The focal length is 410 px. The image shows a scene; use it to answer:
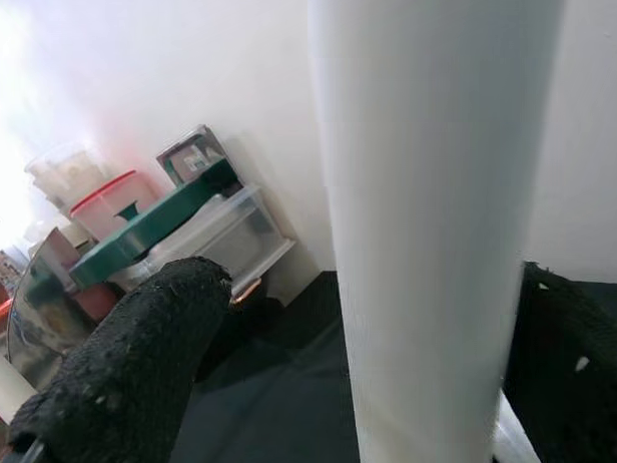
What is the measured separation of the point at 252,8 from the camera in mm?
555

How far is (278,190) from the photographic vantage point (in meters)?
0.75

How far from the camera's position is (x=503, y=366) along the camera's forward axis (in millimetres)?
79

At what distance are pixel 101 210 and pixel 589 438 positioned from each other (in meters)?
1.04

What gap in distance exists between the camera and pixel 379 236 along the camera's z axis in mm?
62

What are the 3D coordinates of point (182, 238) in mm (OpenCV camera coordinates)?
(-209, 11, 677)

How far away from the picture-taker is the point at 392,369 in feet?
0.24

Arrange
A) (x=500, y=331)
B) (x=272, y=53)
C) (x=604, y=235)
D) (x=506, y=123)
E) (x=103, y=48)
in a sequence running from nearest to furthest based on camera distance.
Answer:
(x=506, y=123), (x=500, y=331), (x=604, y=235), (x=272, y=53), (x=103, y=48)

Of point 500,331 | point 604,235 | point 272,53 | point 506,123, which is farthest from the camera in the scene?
point 272,53

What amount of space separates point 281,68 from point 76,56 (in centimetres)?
54.8

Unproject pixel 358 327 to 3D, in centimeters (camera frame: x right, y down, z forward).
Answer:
(0.9, 1.7, 7.4)

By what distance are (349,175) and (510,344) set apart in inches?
1.91

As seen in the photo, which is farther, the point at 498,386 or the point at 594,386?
the point at 498,386

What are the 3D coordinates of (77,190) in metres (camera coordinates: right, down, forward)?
(-0.604, -0.106, 1.065)

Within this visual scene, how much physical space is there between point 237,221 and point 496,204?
698mm

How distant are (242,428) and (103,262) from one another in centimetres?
35.8

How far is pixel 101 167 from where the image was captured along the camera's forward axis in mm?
1092

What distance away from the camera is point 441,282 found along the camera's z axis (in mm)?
63

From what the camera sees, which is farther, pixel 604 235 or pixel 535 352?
pixel 604 235

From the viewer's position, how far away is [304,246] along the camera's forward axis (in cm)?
81.6

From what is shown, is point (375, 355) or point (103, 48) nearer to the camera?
point (375, 355)

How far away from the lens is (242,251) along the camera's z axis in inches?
29.49

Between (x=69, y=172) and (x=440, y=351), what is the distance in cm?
120.0
